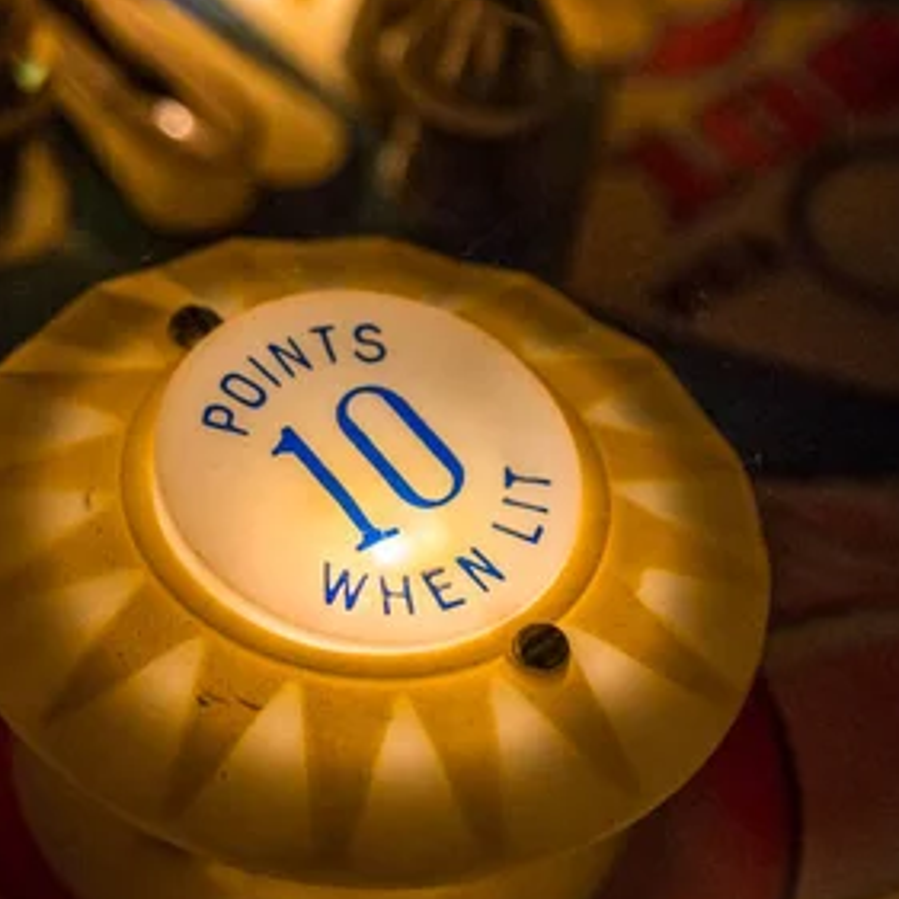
Is the illuminated pop bumper at pixel x=343, y=606 less than 0.7 m away from where the picture was taken? (Y/N) Answer: Y.
is point x=395, y=823 nearer to camera compared to point x=401, y=94
(Y/N) Answer: Y.
Along the viewing direction, how far away is the round score insert at pixel x=366, y=471 in m? Reply in plain English. Answer: The camera is 0.329 m from the round score insert at pixel x=366, y=471.
Given 0.2 m, is point x=142, y=507 nearer the camera than that? (Y/N) Answer: N.
The illuminated pop bumper at pixel x=343, y=606 and the round score insert at pixel x=366, y=471: distance in m? Reply in plain English. Answer: About 0.014 m.
How far off is point x=846, y=859 from whoever took this picture in m? Reply in plain English. Answer: About 0.361 m from the camera.
